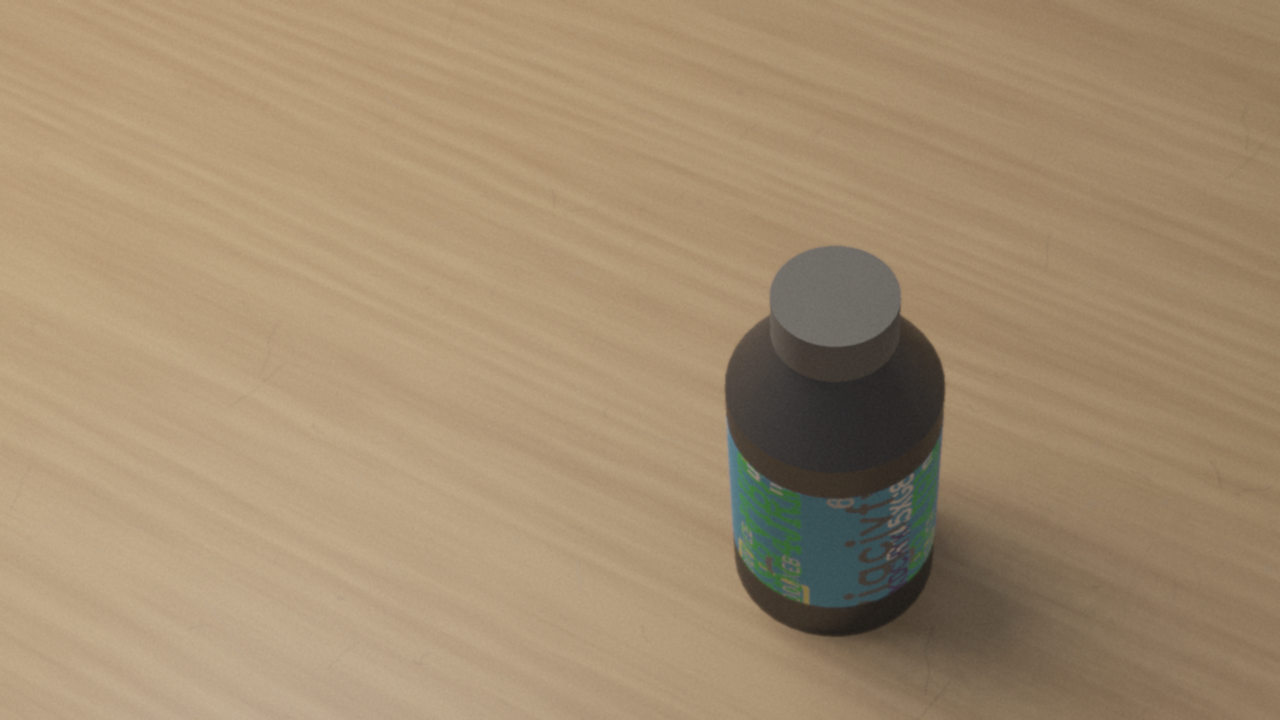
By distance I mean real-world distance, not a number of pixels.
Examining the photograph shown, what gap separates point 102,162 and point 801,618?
281 mm

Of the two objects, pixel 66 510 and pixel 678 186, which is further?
pixel 678 186

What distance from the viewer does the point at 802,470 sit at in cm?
49.6

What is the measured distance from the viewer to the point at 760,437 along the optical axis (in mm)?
499

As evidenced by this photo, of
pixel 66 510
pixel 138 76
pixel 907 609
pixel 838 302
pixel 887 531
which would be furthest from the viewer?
pixel 138 76

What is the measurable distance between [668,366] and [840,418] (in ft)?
0.420

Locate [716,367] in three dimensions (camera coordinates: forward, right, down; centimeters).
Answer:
(61.0, 2.2, 0.2)

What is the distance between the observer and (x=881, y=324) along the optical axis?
47.8 centimetres

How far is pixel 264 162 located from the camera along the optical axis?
67.2cm

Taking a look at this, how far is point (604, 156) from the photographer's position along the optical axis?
2.178ft

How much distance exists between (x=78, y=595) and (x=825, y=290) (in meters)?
0.229

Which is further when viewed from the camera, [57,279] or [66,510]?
[57,279]

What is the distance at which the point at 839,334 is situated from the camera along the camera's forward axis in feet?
1.565

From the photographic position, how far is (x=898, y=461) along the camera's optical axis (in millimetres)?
497

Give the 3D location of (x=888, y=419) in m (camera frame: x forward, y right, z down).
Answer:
(0.492, 0.058, 0.014)

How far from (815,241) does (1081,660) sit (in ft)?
0.518

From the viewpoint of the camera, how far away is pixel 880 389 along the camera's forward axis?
1.605ft

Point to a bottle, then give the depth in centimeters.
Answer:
(834,447), 49.2 centimeters
